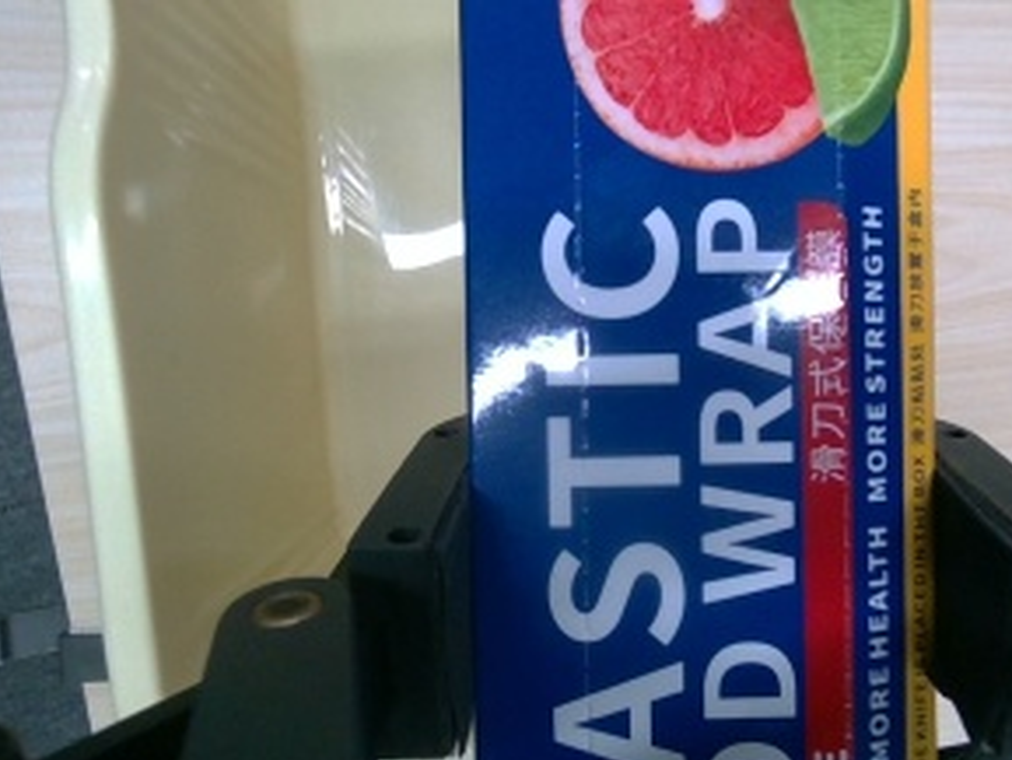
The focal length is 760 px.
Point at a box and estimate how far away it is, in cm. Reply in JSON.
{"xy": [702, 232], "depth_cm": 8.1}
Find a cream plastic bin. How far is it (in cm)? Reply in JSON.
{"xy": [257, 145], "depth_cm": 25.3}
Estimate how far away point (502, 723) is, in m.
0.08
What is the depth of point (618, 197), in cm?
8.1
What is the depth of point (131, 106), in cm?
17.6
